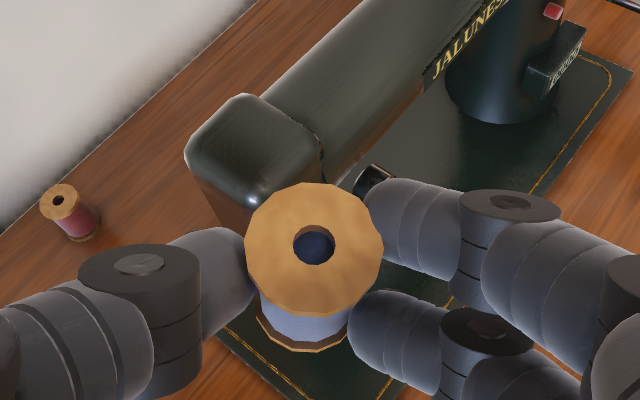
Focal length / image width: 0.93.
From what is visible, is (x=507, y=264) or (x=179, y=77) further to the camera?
(x=179, y=77)

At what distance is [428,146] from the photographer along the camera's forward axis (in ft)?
1.68

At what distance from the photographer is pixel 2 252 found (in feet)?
1.71

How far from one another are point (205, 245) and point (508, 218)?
0.217 feet

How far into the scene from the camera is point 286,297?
131 millimetres

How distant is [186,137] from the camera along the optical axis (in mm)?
557

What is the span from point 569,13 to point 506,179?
8.00 inches

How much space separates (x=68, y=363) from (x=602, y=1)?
2.000 ft

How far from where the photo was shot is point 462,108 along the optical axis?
1.718ft

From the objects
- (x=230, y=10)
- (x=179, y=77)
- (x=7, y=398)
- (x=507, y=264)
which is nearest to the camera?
(x=7, y=398)

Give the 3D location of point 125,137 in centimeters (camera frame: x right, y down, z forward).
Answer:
(-18.4, -5.9, 56.6)

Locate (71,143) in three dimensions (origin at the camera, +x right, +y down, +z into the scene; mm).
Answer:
(-234, -53, 562)

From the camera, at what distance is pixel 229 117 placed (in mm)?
272

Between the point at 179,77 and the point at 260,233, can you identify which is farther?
the point at 179,77

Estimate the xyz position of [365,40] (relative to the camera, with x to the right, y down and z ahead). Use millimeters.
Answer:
(23, -79, 296)

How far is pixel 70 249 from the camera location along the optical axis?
20.17 inches

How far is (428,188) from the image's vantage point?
137 millimetres

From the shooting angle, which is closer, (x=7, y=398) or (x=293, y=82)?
(x=7, y=398)

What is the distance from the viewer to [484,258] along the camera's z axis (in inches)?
4.68

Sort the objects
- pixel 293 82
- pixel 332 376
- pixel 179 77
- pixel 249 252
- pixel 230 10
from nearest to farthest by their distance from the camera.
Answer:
pixel 249 252, pixel 293 82, pixel 332 376, pixel 179 77, pixel 230 10

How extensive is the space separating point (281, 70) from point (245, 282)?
46.7 centimetres

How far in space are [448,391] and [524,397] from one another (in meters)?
0.02

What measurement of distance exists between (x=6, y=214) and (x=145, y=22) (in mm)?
218
